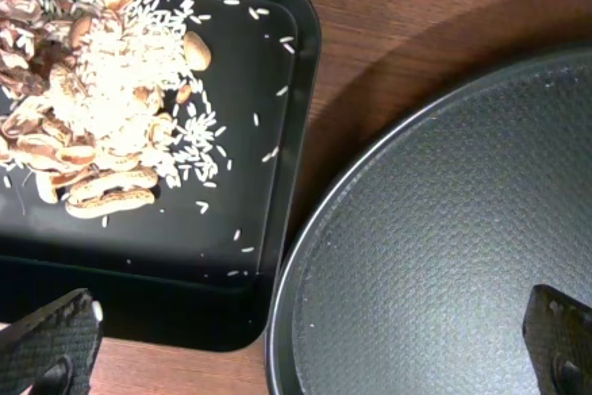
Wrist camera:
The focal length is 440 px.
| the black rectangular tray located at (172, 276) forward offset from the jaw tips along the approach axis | 5.2 in |
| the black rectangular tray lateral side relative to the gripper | left |
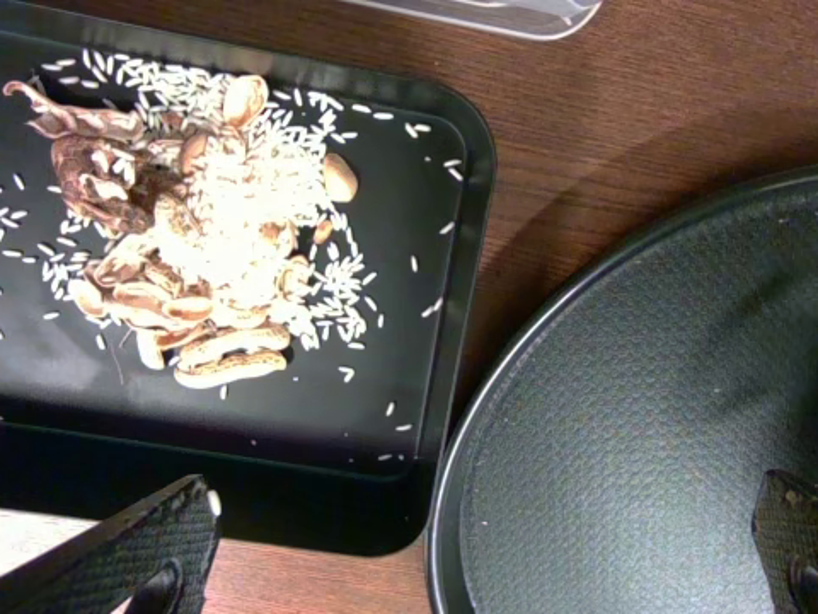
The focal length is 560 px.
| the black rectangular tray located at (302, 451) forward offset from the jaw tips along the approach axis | 5.2 in |
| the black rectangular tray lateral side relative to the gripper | left |
